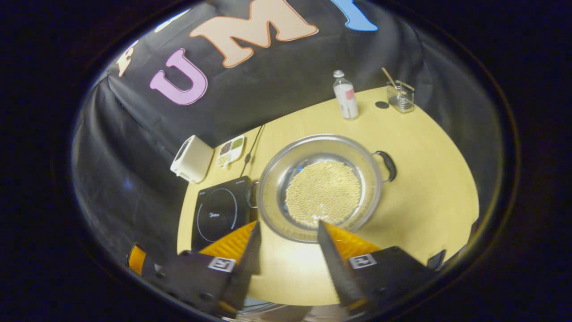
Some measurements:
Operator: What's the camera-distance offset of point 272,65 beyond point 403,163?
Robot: 13 centimeters
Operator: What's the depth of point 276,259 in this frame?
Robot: 27 centimeters
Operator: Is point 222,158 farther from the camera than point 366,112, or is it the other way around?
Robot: Point 222,158
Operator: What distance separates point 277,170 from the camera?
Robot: 38 centimeters
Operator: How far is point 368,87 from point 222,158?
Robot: 76 centimeters
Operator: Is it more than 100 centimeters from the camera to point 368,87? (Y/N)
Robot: N
